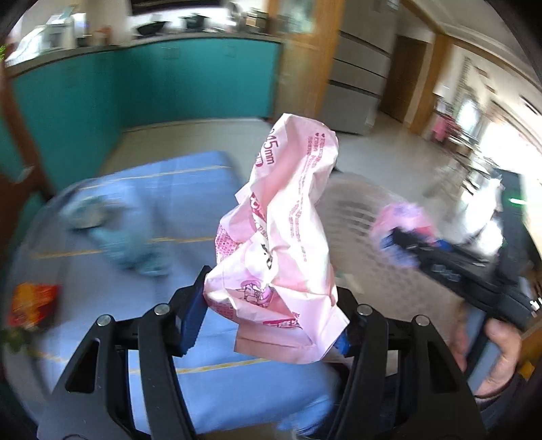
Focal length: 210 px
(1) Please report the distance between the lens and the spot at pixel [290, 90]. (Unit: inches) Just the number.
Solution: 52.0
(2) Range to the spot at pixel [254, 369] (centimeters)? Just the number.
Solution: 15.3
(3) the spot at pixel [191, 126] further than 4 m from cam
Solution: no
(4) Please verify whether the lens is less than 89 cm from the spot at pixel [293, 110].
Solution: no
